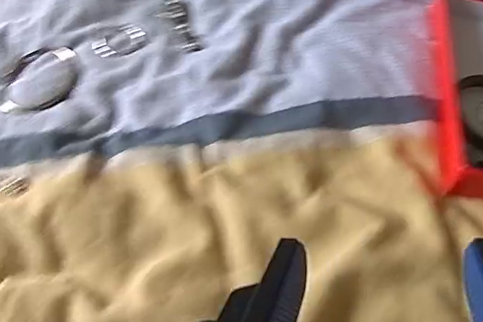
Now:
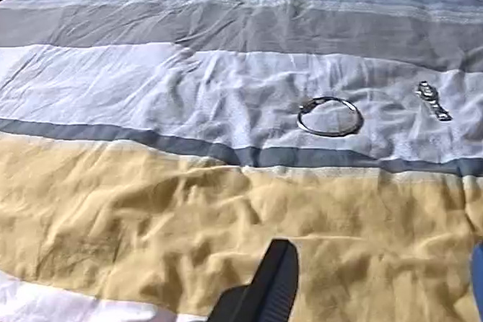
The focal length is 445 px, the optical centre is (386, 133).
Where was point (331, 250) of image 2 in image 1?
[23, 306]
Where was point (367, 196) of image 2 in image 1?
[68, 202]
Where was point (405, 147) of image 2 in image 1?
[130, 109]
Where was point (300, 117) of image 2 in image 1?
[6, 89]
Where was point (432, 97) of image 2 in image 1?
[182, 18]
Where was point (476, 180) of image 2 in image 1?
[225, 147]
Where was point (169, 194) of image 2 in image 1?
out of view
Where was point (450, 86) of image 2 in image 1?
out of view
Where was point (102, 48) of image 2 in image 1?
out of view
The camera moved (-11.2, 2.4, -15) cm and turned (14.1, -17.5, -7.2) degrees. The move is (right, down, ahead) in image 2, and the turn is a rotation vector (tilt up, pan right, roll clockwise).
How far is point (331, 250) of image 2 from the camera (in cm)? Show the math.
Match in image 1: (23, 306)
Lens distortion: too large to triangulate
Depth by eye ≈ 34.5 cm
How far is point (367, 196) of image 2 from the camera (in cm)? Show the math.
Match in image 1: (68, 202)
Lens distortion: too large to triangulate
Depth by eye ≈ 40.3 cm
